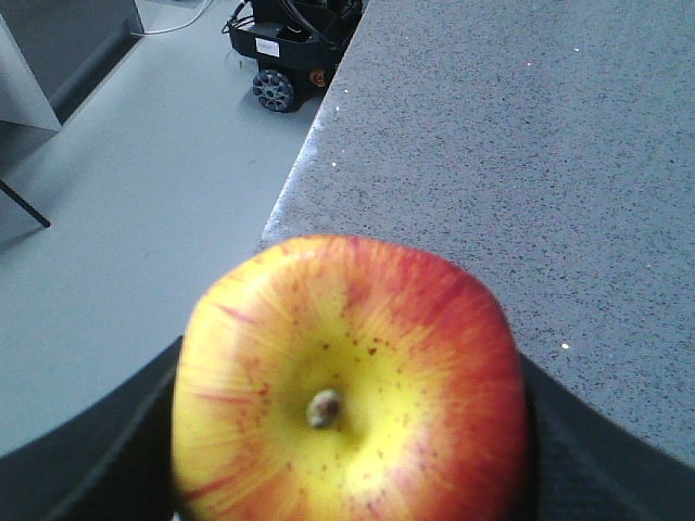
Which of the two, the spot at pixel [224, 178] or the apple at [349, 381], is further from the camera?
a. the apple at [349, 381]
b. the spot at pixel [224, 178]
b. the spot at pixel [224, 178]
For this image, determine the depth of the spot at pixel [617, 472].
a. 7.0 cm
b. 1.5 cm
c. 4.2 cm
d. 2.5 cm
a. 7.0 cm
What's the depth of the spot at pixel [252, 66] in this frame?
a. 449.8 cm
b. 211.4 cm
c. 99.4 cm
b. 211.4 cm
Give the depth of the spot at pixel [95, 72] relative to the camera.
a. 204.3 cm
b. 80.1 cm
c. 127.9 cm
a. 204.3 cm
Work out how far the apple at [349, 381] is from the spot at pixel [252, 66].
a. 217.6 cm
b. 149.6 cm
a. 217.6 cm
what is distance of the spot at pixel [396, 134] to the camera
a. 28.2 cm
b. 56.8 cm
b. 56.8 cm
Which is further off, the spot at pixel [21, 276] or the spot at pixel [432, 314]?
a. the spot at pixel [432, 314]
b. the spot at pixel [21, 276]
b. the spot at pixel [21, 276]
